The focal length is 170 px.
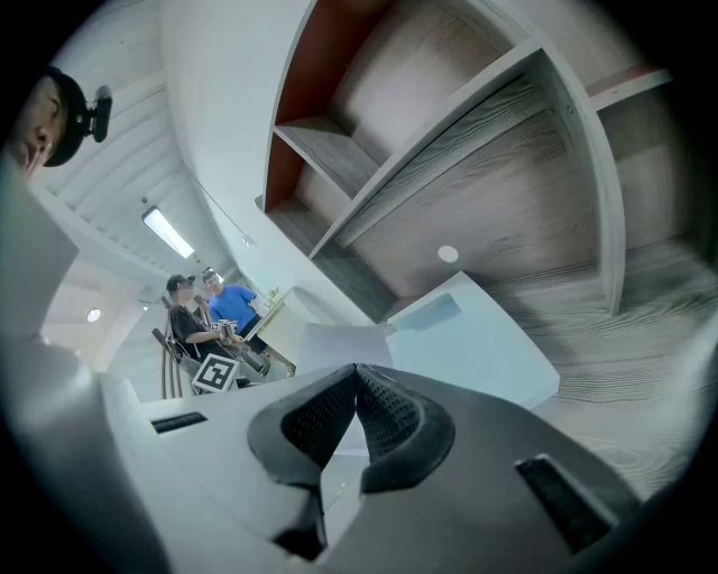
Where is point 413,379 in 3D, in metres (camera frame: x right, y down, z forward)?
(0.030, 0.054, 0.087)

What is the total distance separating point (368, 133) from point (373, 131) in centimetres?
1.1

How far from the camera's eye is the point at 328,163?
9.97 inches

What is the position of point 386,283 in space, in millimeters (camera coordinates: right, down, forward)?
(98, -6, 614)

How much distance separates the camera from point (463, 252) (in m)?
0.35

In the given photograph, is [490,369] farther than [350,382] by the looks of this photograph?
Yes

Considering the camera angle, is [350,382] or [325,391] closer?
[325,391]

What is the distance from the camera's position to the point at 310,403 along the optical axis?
0.07m

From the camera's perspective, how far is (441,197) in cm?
29.1

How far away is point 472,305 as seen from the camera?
0.958 feet

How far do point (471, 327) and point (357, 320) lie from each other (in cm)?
92.3

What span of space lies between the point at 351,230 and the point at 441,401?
1.604 ft

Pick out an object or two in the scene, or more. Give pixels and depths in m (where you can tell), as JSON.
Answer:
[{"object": "sheet", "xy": [336, 343]}, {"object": "envelope", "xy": [481, 343], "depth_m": 0.235}]

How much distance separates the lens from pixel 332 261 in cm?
56.5

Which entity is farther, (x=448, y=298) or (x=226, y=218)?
(x=226, y=218)

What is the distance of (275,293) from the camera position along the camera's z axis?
1781mm

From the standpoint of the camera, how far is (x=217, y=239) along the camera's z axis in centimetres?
250.8

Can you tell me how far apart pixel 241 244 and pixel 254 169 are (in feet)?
4.58
